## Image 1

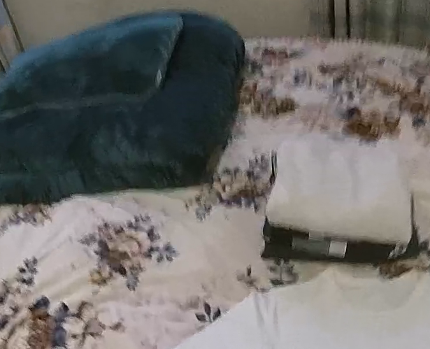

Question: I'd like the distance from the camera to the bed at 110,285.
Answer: 59.4cm

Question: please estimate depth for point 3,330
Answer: 55.3cm

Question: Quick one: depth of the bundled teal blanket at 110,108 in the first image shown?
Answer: 81.6cm

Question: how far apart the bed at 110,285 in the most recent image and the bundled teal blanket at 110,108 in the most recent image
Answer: 39.3cm

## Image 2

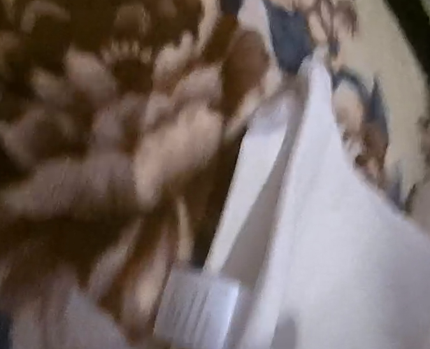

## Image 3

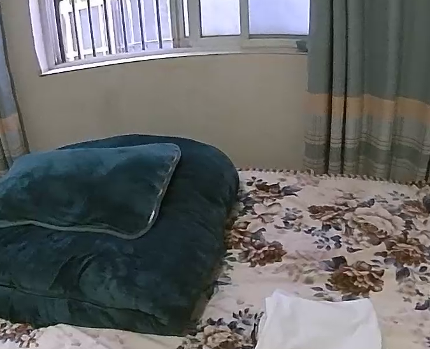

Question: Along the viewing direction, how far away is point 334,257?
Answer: 90.9cm

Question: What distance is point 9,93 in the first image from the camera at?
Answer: 91.9cm

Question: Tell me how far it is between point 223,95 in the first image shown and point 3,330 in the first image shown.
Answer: 63.0cm

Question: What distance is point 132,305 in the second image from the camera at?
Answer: 12.4cm

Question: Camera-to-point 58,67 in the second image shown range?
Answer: 11.0cm

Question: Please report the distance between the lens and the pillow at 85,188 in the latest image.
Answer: 94.6cm

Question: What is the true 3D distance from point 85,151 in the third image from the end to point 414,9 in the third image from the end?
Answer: 121.2cm

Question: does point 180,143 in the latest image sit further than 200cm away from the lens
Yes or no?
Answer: no

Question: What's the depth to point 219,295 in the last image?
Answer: 82.7cm

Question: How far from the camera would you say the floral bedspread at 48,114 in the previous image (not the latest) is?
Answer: 10.8cm

